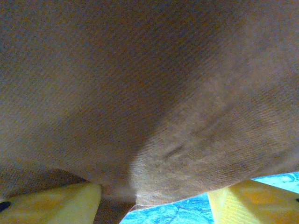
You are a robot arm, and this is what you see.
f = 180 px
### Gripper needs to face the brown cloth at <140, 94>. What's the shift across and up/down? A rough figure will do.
left: 0 centimetres and up: 5 centimetres

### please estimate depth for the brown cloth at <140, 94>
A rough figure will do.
6 centimetres

